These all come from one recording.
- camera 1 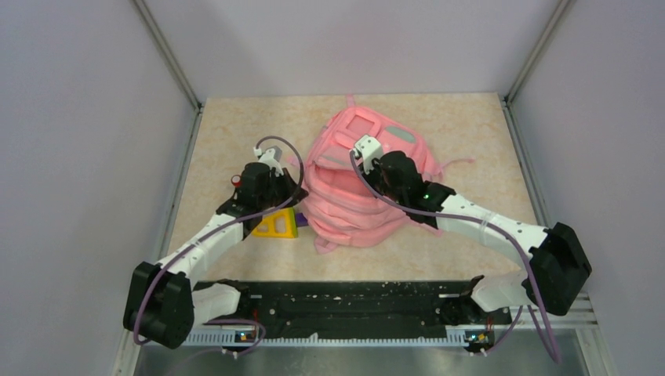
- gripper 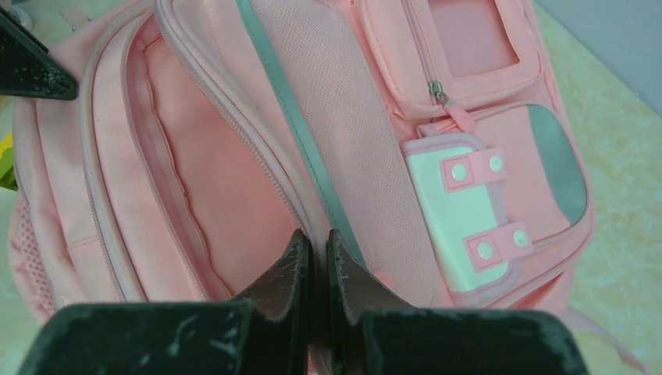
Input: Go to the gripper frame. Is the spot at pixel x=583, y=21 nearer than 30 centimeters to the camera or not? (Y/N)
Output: N
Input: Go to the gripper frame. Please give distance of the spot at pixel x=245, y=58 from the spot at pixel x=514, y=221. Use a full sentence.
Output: The Euclidean distance from the spot at pixel x=245, y=58 to the spot at pixel x=514, y=221 measures 19.9 centimeters.
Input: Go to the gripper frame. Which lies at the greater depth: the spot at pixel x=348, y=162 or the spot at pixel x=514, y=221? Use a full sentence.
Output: Of the spot at pixel x=348, y=162 and the spot at pixel x=514, y=221, the more remote from the camera is the spot at pixel x=514, y=221.
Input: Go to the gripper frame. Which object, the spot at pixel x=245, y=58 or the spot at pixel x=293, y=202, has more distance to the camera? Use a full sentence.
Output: As for the spot at pixel x=245, y=58 and the spot at pixel x=293, y=202, the farther away is the spot at pixel x=245, y=58.
